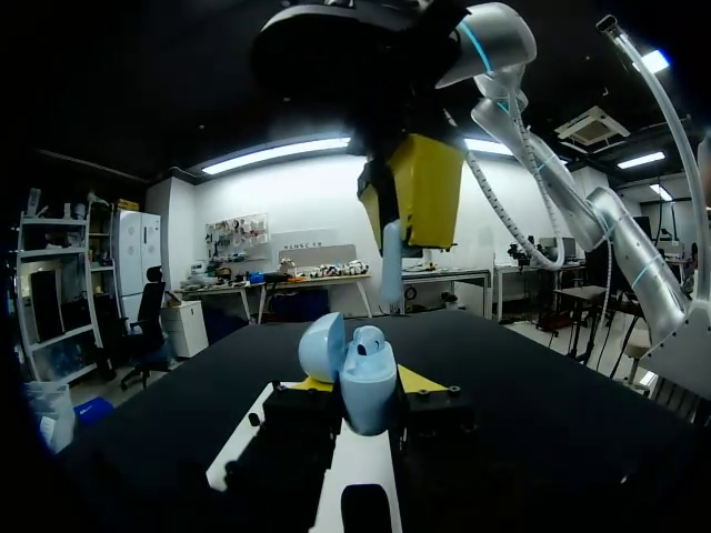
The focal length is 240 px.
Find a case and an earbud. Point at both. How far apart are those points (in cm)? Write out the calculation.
Case: at (366, 383), depth ≈ 7.7 cm
Earbud: at (391, 265), depth ≈ 9.0 cm
Offset across the image ≈ 4.3 cm
Depth offset = 9.0 − 7.7 = 1.3 cm
Total distance = √(offset across the image² + depth offset²) = √(4.3² + 1.3²) = 4.5 cm
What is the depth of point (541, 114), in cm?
226.4
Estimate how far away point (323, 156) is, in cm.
302.7
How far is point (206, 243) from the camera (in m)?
3.01
